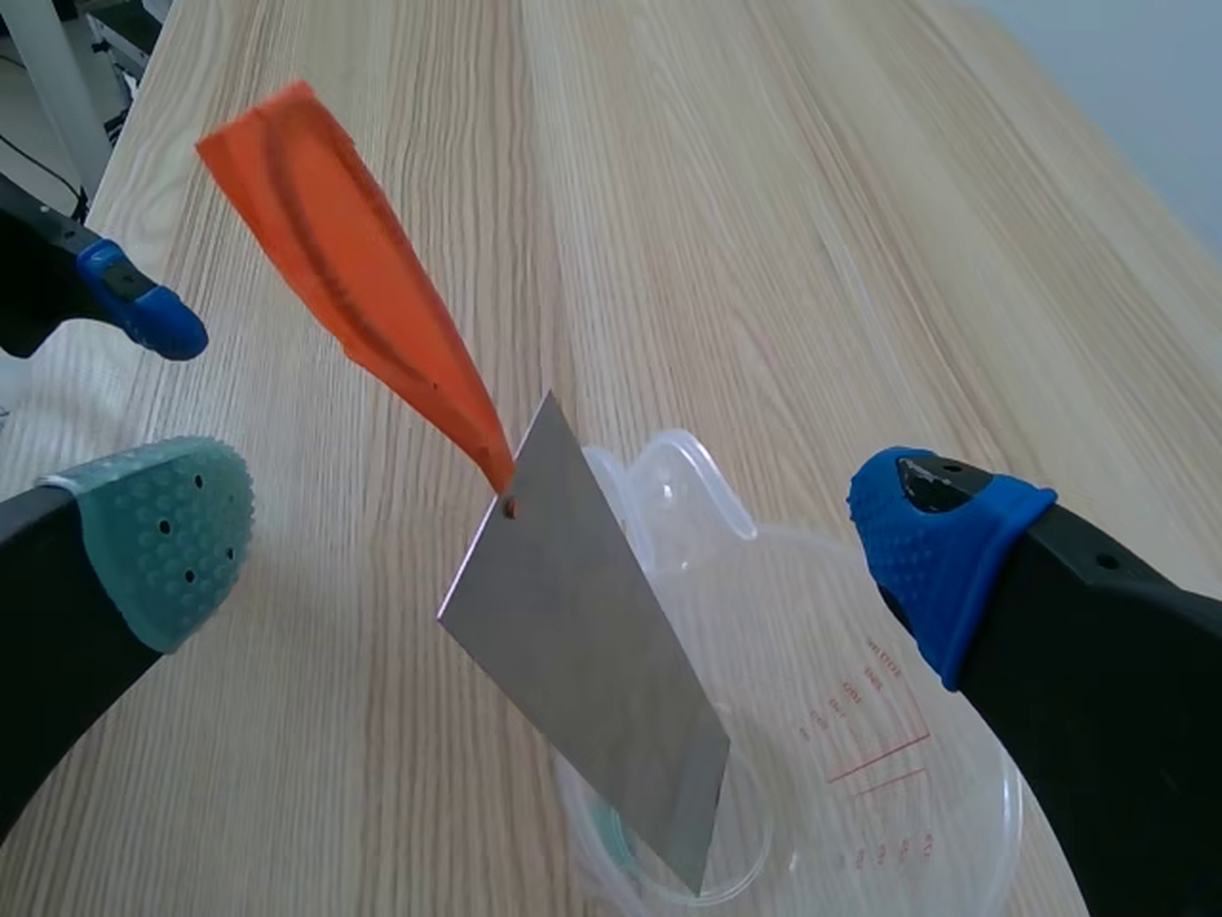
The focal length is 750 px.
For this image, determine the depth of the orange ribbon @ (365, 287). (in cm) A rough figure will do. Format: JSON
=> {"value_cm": 9}
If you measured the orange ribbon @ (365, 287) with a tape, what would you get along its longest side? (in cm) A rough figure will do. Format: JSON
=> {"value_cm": 6}
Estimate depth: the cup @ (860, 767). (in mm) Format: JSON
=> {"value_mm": 196}
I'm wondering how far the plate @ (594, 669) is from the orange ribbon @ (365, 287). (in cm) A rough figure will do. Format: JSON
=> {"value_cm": 9}
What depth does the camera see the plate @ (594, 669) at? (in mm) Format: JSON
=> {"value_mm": 145}
